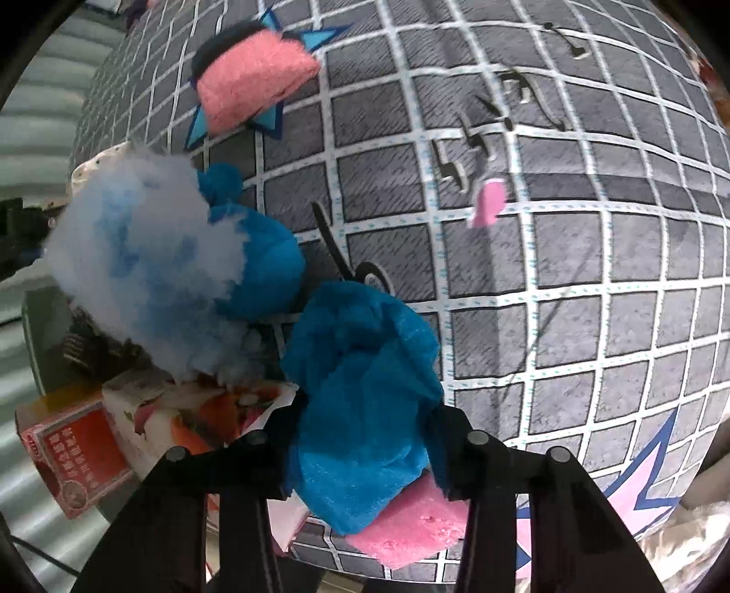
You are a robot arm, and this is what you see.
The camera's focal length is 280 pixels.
> So how far away from us is the point at (387,137) in this picture (cm)? Leave out the unit.
10.9
> depth from camera for the point at (423,329)
(in cm) Leave out the unit.
9.6
> Please verify whether the lens is less than 20 centimetres from the point at (411,85). Yes or no?
Yes.
